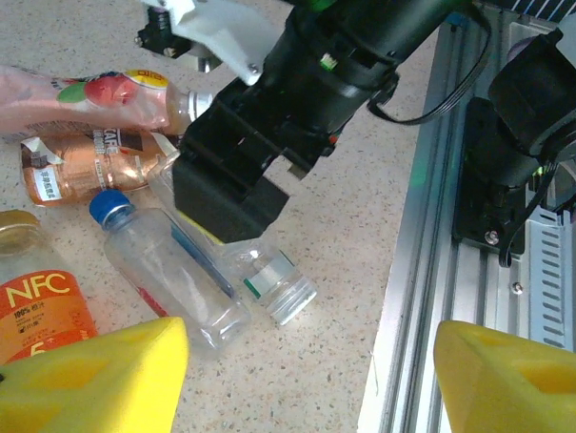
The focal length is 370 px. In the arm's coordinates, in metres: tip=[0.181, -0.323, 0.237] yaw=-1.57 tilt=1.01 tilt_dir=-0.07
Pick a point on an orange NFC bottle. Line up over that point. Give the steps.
Orange NFC bottle: at (38, 300)
Where the gripper would land: (275, 393)
Gap right in the image ≈ -0.162 m
Gap up in the image ≈ 0.047 m
Image right, in the arm's axes = (cos(yaw), sin(yaw)) = (cos(-1.57), sin(-1.57)) = (0.001, -1.000)
Image up, in the arm's axes = (-sin(yaw), cos(yaw)) = (1.000, 0.001)
Move = gap right × image right + gap up × image up = -0.162 × (0.001, -1.000) + 0.047 × (1.000, 0.001) = (0.047, 0.162) m
Target = tip + move = (0.181, -0.323) + (0.047, 0.162) = (0.228, -0.161) m
Distance to move = √(0.047² + 0.162²) = 0.169 m
Lined up before the move (within 0.02 m)? 0.169 ≥ 0.02, so no
